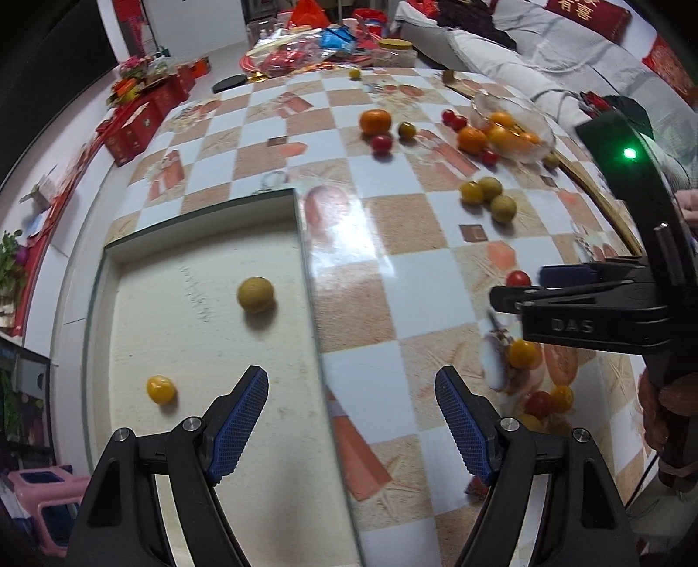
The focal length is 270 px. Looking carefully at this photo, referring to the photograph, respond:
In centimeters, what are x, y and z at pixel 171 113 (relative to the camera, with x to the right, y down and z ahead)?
(-36.0, -36.9, 35.1)

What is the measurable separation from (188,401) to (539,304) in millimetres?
228

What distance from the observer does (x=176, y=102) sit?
1466 mm

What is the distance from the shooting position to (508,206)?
20.5 centimetres

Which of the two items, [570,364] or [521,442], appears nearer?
[521,442]

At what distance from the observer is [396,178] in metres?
0.25

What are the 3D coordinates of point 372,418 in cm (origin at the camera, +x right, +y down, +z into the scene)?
(1.4, 7.9, 16.4)

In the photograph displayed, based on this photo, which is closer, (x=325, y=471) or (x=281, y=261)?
(x=325, y=471)

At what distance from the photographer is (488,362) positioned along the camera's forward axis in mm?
175

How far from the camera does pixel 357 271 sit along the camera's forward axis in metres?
0.21

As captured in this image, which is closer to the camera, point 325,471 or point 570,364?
point 325,471

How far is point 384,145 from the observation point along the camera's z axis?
0.25 m

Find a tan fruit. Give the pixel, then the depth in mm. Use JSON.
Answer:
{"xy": [255, 295], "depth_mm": 173}

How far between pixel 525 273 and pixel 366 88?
37.2 cm

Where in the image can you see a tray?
[301, 244]

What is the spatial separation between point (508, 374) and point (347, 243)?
0.16m

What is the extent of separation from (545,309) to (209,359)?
8.32 inches

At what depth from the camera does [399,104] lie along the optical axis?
1.031 ft

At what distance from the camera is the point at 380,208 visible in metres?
0.23
